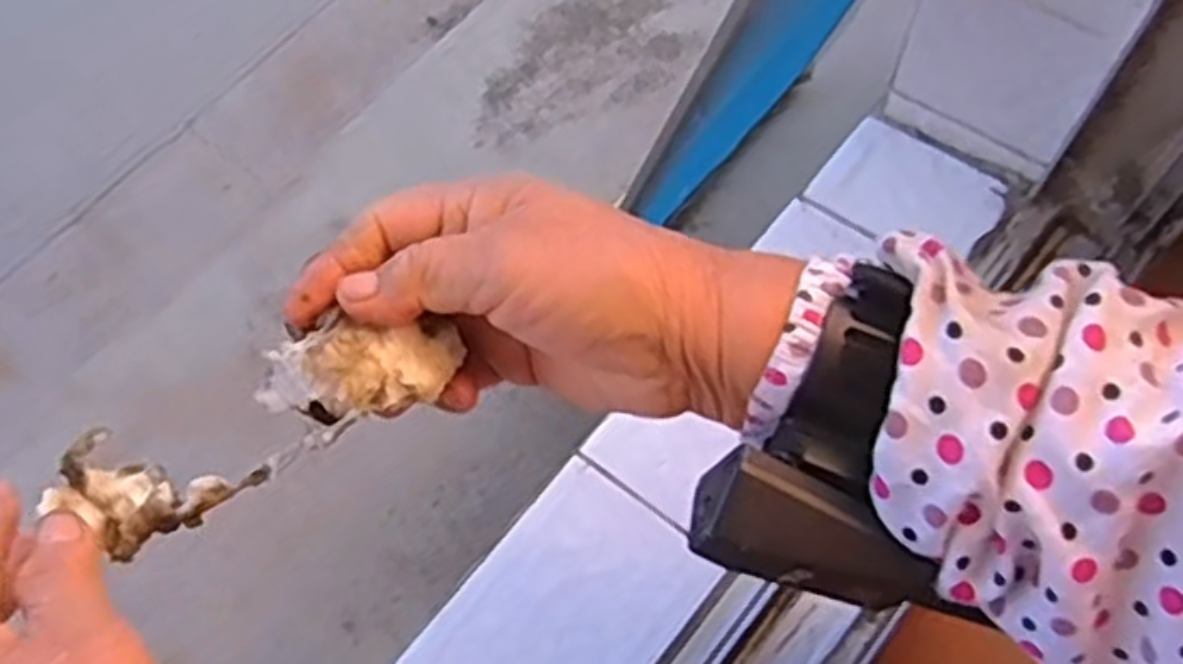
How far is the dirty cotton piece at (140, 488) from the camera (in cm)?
37.2
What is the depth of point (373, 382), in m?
0.33
